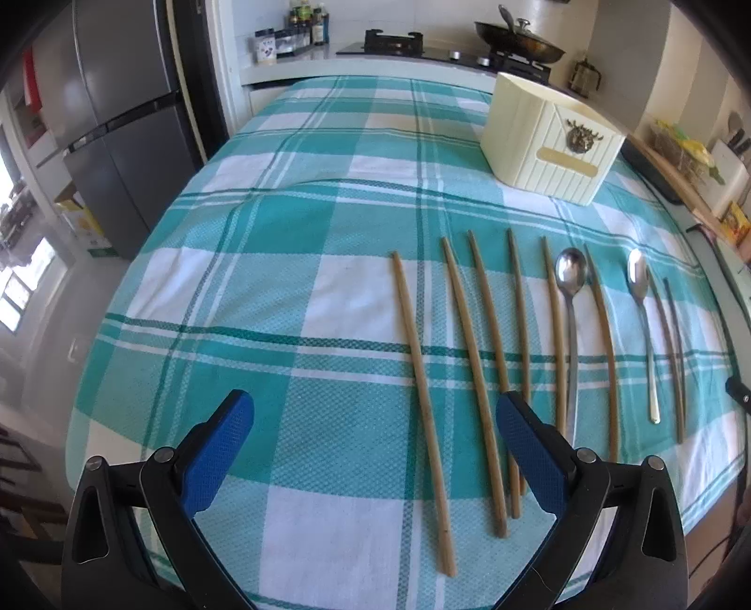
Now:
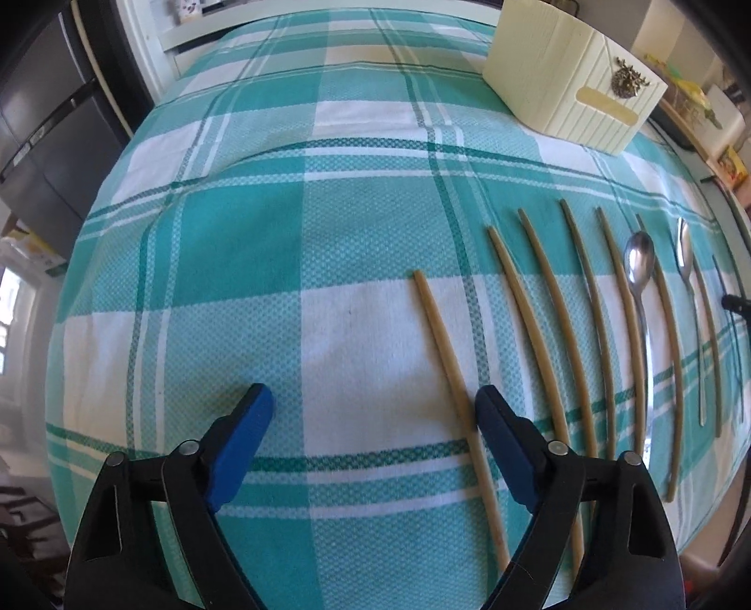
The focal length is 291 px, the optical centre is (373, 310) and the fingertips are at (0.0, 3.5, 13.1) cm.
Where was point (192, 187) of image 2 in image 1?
[266, 193]
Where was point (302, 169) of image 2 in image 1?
[335, 194]
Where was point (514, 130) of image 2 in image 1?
[488, 183]
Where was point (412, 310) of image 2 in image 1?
[385, 272]
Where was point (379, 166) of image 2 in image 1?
[383, 199]
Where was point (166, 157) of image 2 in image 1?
[248, 171]
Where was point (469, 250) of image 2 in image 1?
[426, 248]
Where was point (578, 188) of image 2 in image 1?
[529, 223]
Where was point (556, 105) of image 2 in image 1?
[521, 164]
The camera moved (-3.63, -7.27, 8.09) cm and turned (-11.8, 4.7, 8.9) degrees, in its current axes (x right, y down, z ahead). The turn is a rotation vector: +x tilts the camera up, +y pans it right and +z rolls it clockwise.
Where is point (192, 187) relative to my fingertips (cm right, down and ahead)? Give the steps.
Same point in image 1: (266, 193)
Lens distortion: too large to triangulate
Depth by eye ≈ 15.0 cm
Right of the camera ≈ -11.8 cm
Down from the camera ≈ -8.0 cm
Offset = (right, down, depth) - fingertips = (-11.8, -8.0, 15.0) - (0.0, 3.5, 13.1) = (-11.8, -11.5, 1.9) cm
Would the fingertips close on that exact spot? no
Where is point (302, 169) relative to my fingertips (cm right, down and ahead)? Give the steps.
Same point in image 1: (335, 194)
Lens distortion: too large to triangulate
Depth by eye ≈ 15.5 cm
Right of the camera ≈ -4.2 cm
Down from the camera ≈ -8.4 cm
Offset = (right, down, depth) - fingertips = (-4.2, -8.4, 15.5) - (0.0, 3.5, 13.1) = (-4.2, -11.9, 2.4) cm
Would the fingertips close on that exact spot? no
